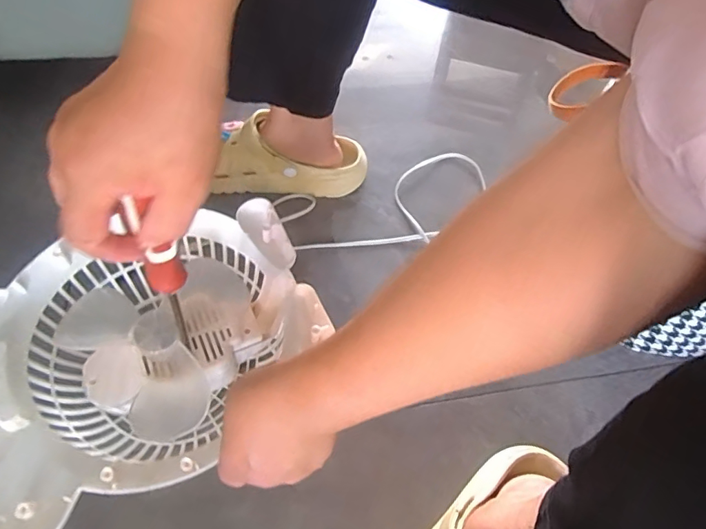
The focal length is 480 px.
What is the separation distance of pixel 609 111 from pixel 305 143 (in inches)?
17.26

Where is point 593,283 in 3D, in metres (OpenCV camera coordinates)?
(0.082, 0.006, 0.162)

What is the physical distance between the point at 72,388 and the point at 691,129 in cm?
47.0

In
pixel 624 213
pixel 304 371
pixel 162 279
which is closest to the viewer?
pixel 624 213

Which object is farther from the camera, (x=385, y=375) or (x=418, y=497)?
(x=418, y=497)

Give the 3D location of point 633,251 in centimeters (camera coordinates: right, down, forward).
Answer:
(9.0, -0.4, 15.3)

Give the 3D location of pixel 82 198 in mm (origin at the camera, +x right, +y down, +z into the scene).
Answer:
(-126, -31, 224)

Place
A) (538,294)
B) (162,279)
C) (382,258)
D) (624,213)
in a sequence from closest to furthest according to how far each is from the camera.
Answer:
(624,213), (538,294), (162,279), (382,258)

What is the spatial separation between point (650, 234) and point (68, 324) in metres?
0.430

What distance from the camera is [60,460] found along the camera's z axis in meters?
0.351

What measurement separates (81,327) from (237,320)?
0.434 feet

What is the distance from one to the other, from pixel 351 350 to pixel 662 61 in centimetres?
17.0

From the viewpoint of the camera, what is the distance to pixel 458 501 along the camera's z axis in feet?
1.359

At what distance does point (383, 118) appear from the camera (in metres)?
0.843

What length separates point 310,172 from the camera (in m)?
0.599

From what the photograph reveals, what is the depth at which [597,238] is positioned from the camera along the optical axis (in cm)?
16.0

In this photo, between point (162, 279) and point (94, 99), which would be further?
point (162, 279)

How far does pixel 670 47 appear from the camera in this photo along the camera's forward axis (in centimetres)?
11.6

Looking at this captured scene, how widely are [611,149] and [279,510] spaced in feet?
1.228

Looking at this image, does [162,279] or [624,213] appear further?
[162,279]

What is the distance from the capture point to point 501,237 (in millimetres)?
185

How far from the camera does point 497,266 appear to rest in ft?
0.604

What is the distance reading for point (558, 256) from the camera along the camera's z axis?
0.552ft
